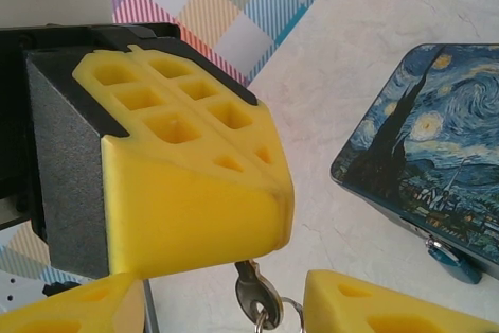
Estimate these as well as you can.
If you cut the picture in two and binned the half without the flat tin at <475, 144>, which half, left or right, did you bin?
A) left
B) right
A) left
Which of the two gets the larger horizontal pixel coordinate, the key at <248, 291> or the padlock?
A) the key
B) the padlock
B) the padlock
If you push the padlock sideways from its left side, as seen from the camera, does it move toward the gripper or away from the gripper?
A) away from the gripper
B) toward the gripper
A) away from the gripper
